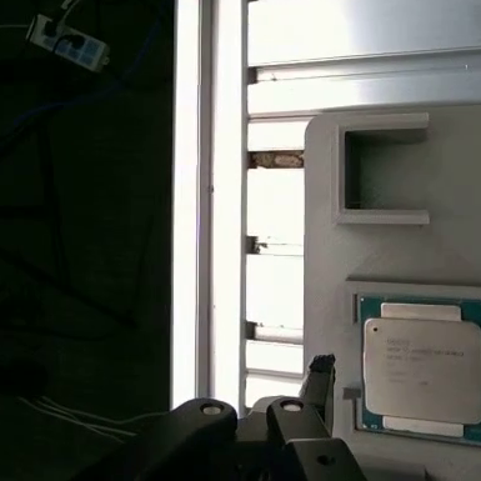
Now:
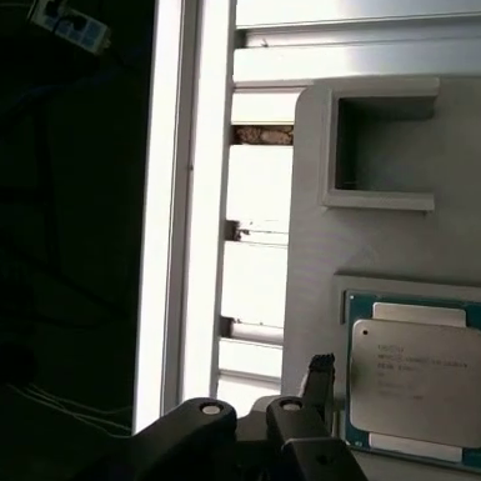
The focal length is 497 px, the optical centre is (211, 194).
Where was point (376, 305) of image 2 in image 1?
[383, 305]
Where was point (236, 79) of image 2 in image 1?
[250, 111]
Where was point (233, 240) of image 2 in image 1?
[253, 253]
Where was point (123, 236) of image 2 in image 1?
[129, 248]
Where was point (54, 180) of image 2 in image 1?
[59, 196]
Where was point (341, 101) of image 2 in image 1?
[347, 134]
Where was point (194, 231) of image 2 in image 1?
[218, 247]
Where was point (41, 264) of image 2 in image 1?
[49, 279]
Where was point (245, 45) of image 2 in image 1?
[256, 80]
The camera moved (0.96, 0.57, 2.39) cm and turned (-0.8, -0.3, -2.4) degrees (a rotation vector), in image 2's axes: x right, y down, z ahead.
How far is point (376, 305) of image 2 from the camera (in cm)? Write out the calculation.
Match in image 1: (383, 305)
Lens distortion: small
With the camera's turn undone = (383, 305) rotated by (0.8, 0.3, 2.4) degrees = (381, 305)
Disparity in x = 381 - 376 = 5 px, too small to triangulate
Depth by eye ≈ 16.2 cm
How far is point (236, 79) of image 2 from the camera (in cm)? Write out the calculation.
Match in image 1: (250, 111)
Lens distortion: small
With the camera's turn undone = (250, 111) rotated by (0.8, 0.3, 2.4) degrees = (256, 106)
Disparity in y = 106 - 79 = 27 px
Pixels from centre = 106 - 194 = -88 px
Depth = (focal length · move down - pixels from centre · move ahead) / disparity = (497 · 0.57 - (-88) · 2.39) / 27 = (283.29 - (-210.32)) / 27 = 493.61 / 27 = 18.3 cm
